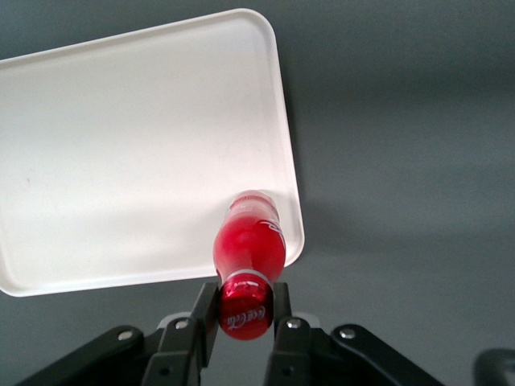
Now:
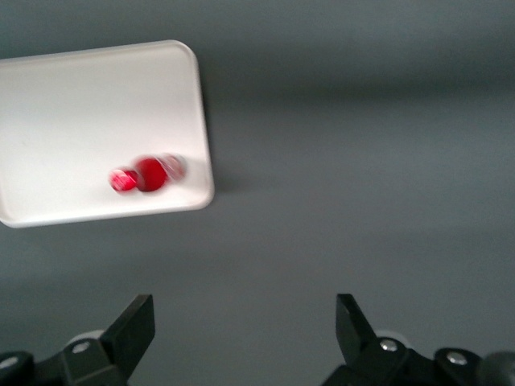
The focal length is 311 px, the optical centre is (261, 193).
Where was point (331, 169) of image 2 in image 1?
out of view
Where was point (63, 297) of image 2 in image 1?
out of view
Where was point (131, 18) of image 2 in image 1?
out of view
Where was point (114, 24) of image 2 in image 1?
out of view
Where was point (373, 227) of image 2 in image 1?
out of view
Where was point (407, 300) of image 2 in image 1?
out of view
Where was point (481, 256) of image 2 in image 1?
out of view
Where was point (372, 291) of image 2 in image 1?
out of view
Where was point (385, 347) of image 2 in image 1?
on the gripper
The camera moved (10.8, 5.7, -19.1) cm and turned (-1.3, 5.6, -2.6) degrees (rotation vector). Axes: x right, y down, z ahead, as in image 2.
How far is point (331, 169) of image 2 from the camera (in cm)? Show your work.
In image 1: out of view, so can't triangulate
Depth ~ 51.6 cm
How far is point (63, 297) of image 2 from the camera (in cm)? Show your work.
In image 1: out of view, so can't triangulate
Depth ~ 54.3 cm
